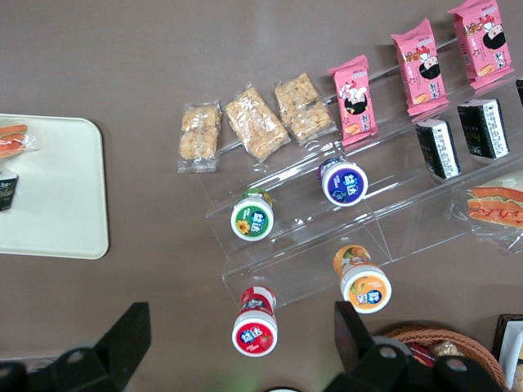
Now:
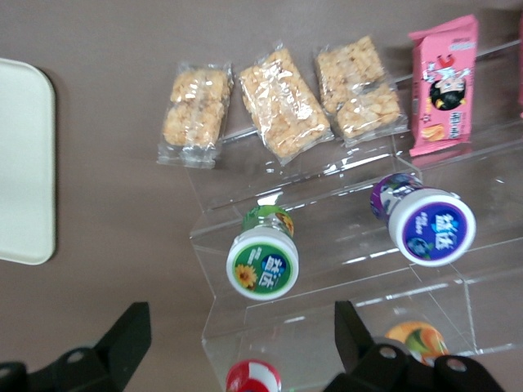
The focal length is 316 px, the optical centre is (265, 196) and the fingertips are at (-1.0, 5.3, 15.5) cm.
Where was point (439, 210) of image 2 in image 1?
[345, 172]
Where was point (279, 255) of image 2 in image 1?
[260, 211]
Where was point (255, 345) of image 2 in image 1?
[256, 276]
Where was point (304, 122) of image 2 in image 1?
[270, 133]
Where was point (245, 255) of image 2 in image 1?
[241, 214]
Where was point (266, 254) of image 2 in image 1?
[253, 212]
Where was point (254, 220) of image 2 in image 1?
[245, 196]
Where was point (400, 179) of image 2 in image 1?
[331, 160]
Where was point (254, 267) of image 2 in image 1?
[247, 220]
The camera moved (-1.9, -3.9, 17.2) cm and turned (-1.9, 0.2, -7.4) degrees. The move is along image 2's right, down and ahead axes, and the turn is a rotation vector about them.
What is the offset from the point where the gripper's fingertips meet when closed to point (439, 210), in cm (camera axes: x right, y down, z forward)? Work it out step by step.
Same point in image 1: (345, 172)
Lens distortion: small
With the camera's turn undone = (345, 172) rotated by (1.9, -0.2, 7.4) degrees = (347, 172)
Shift in x = 347 − 439 = -92 px
Pixels from centre = 347 − 265 = 82 px
Depth = (focal length × move right − pixels from centre × move ahead) ÷ shift = (316 × (-1.9) − 82 × 17.2) ÷ (-92) = (-600.4 − 1410.4) ÷ (-92) = -2010.8 ÷ (-92) = 21.9 cm
Right of the camera = (x − centre x) × depth ÷ focal length = (439 − 265) × 21.9 ÷ 316 = 12.1 cm
Down from the camera = (y − centre y) × depth ÷ focal length = (210 − 196) × 21.9 ÷ 316 = 1.0 cm
From the fingertips = (right, down, depth) − fingertips = (12.1, 1.0, 21.9) − (-1.0, 5.3, 15.5) = (13.1, -4.3, 6.4) cm
Between the fingers? no
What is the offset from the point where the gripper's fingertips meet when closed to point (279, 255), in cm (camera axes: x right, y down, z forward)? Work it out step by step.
Same point in image 1: (260, 211)
Lens distortion: small
With the camera's turn undone = (260, 211) rotated by (1.9, -0.2, 7.4) degrees = (258, 200)
Shift in y = 200 − 255 = -55 px
Pixels from centre = 200 − 196 = 4 px
Depth = (focal length × move down − pixels from centre × move ahead) ÷ shift = (316 × (-3.9) − 4 × 17.2) ÷ (-55) = (-1232.4 − 68.8) ÷ (-55) = -1301.2 ÷ (-55) = 23.7 cm
Right of the camera = (x − centre x) × depth ÷ focal length = (279 − 265) × 23.7 ÷ 316 = 1.1 cm
Down from the camera = (y − centre y) × depth ÷ focal length = (255 − 196) × 23.7 ÷ 316 = 4.4 cm
From the fingertips = (right, down, depth) − fingertips = (1.1, 4.4, 23.7) − (-1.0, 5.3, 15.5) = (2.1, -0.9, 8.2) cm
Between the fingers? no
